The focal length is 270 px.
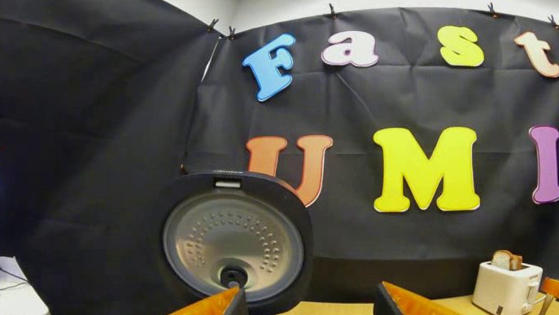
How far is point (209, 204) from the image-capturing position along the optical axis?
30.8 cm

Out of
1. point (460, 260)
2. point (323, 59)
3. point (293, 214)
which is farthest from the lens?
point (323, 59)

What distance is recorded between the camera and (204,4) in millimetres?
1571

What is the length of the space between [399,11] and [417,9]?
0.082 meters

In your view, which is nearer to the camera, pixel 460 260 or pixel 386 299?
pixel 386 299

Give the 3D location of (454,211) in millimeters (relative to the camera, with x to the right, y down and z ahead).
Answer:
(512, 172, 620)

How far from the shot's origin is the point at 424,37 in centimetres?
77.8

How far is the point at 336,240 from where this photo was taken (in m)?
0.737

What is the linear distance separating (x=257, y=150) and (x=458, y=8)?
1105mm

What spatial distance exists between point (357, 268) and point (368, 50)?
2.911ft

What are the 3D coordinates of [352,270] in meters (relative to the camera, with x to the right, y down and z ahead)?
(0.216, 0.390, 0.693)

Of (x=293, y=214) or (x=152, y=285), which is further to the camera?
(x=152, y=285)

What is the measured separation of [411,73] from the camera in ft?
2.547

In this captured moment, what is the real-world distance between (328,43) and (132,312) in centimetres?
142.2

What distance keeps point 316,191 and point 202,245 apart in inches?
21.41

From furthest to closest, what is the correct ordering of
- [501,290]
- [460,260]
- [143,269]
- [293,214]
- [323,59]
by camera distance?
[323,59]
[143,269]
[460,260]
[501,290]
[293,214]

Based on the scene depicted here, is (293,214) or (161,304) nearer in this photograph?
(293,214)

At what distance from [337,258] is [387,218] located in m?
0.208

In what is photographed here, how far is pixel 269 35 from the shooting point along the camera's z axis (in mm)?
1137

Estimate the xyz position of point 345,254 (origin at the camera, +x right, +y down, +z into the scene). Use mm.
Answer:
(195, 332, 713)

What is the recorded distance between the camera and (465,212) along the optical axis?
602 mm

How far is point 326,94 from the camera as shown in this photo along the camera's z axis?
922 millimetres

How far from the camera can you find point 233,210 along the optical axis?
0.311 meters
